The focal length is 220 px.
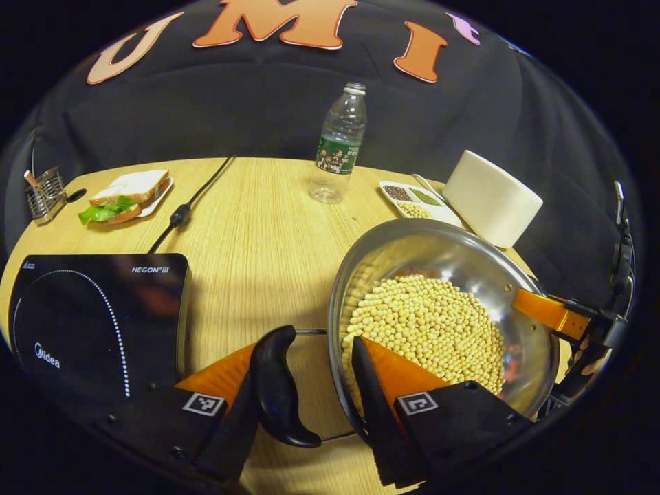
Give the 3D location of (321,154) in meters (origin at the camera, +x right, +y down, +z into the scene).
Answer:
(-0.010, -0.161, 0.308)

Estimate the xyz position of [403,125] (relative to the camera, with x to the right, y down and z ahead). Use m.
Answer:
(0.189, -0.337, 0.441)

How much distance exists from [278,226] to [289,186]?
13.5 cm

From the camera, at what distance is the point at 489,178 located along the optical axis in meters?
0.358

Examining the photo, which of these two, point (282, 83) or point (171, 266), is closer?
point (171, 266)

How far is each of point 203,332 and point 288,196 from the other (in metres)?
0.272

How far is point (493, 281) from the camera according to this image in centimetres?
22.1

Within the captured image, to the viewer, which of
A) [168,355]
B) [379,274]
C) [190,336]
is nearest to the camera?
[168,355]

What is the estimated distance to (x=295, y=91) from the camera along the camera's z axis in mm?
389

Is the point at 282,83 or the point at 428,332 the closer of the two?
the point at 428,332

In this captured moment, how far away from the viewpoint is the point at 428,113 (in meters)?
0.415

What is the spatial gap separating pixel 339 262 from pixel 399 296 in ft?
0.280

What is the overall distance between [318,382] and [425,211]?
1.233 feet

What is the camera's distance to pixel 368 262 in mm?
186

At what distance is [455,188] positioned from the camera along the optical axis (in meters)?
0.469

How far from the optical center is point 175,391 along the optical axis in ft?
0.179

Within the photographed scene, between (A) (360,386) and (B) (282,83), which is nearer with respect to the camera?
(A) (360,386)

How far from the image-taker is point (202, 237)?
0.774 feet

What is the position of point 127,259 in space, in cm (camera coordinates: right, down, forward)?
(-18.0, 1.2, 13.4)

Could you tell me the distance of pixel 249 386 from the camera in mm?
79

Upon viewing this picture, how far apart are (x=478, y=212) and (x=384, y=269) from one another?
345mm

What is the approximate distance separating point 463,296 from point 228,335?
25.8cm

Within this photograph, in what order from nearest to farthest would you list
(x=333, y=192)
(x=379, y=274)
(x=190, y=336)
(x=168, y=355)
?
(x=168, y=355) < (x=190, y=336) < (x=379, y=274) < (x=333, y=192)
